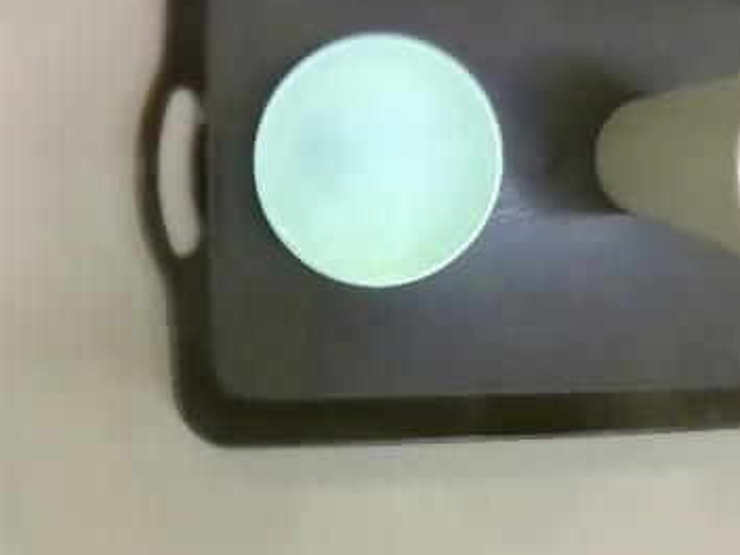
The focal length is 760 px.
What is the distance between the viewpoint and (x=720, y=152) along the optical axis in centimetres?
26.9

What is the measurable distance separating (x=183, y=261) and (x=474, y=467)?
0.21 meters

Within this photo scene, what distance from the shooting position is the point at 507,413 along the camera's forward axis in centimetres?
42.6

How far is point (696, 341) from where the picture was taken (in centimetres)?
45.2

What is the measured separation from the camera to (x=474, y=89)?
14.99 inches

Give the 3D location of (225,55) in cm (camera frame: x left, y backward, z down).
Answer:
(7.3, -38.0, -11.6)

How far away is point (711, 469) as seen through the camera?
0.48 metres

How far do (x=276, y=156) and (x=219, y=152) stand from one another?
0.117 feet

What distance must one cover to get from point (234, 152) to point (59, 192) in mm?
94

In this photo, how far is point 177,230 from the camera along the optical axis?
1.276ft

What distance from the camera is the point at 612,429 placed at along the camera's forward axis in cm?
42.7

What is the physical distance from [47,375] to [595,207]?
1.054 ft

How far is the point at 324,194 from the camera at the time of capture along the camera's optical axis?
380 millimetres

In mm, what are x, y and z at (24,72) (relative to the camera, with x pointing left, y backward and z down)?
(178, -361, -111)

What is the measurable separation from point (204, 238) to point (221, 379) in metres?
0.08

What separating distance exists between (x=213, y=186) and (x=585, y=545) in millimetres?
330

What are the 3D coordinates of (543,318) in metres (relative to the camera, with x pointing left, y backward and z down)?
(-0.100, -0.432, 0.022)

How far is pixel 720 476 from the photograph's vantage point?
1.598 feet
